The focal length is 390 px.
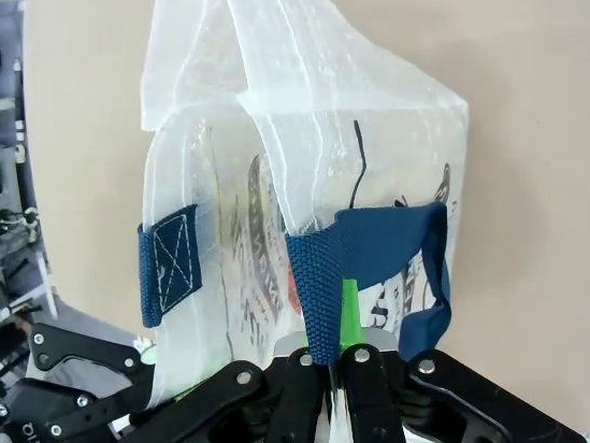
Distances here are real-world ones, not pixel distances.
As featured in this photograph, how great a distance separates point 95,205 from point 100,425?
40.4cm

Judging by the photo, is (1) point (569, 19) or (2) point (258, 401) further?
(1) point (569, 19)

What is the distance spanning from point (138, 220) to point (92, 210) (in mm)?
85

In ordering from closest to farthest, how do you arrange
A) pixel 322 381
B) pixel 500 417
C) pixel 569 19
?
pixel 500 417, pixel 322 381, pixel 569 19

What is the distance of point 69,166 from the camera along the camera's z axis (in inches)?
19.67

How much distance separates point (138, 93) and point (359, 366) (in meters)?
0.44

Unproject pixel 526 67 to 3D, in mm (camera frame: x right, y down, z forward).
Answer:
(217, -145, 302)

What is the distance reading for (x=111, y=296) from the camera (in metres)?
0.54

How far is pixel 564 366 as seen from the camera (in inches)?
14.51

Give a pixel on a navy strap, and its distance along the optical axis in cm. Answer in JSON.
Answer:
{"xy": [318, 291], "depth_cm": 11.9}

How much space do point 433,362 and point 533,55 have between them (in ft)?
1.09

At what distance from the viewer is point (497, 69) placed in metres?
0.31

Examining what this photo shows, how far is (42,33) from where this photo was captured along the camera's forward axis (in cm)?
45.4

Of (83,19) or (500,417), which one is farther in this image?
(83,19)

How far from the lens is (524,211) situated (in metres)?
0.34

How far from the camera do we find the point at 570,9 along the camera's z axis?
0.27 m

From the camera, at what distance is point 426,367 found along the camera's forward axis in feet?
0.34

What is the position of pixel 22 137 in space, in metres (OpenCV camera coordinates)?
(-1.601, -0.489, 1.863)
